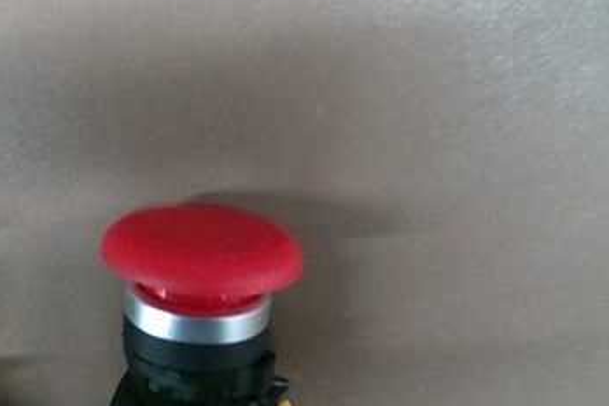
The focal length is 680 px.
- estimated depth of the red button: 5 in.
